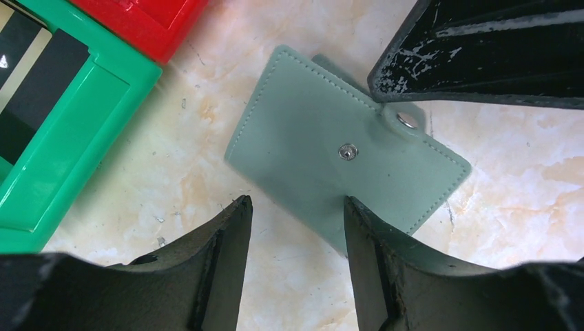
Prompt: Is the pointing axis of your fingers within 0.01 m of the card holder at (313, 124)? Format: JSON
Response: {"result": false}

